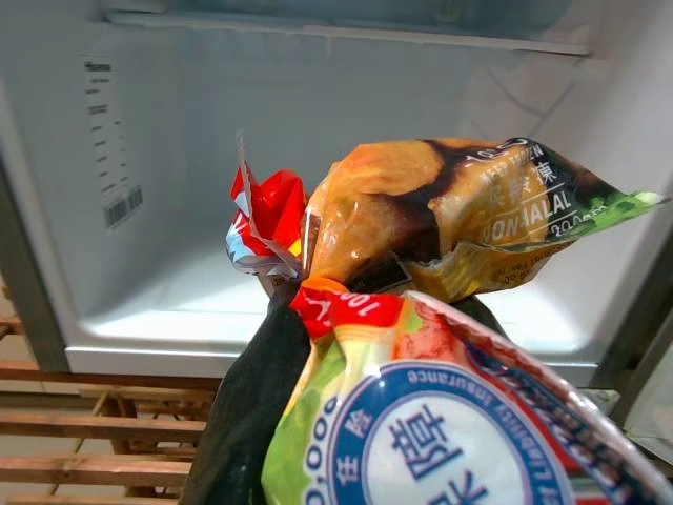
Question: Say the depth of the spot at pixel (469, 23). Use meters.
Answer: 0.402 m.

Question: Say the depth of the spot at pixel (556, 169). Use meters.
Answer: 0.077 m.

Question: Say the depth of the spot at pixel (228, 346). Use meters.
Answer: 0.288 m.

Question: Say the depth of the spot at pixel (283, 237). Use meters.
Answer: 0.086 m.

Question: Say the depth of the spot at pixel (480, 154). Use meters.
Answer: 0.079 m.

